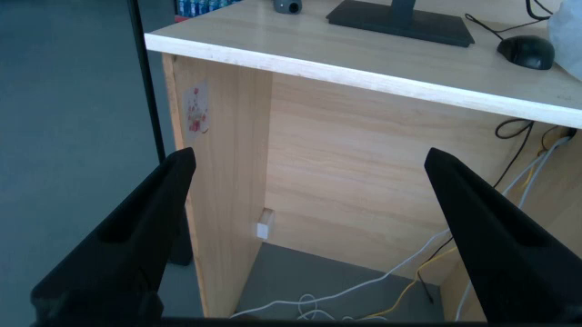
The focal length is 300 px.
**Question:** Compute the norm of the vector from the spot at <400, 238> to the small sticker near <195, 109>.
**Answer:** Approx. 863 mm.

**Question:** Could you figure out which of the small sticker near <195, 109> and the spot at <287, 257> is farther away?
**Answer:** The spot at <287, 257>.

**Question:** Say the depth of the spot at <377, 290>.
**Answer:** Approx. 1104 mm.

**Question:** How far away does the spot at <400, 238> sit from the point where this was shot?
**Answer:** Approx. 1049 mm.

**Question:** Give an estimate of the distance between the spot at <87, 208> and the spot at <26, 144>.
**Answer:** Approx. 694 mm.

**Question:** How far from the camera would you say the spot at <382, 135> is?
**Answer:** Approx. 833 mm.

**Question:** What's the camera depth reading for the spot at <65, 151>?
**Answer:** Approx. 1626 mm.

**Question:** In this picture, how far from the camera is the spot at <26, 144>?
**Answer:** Approx. 1653 mm.

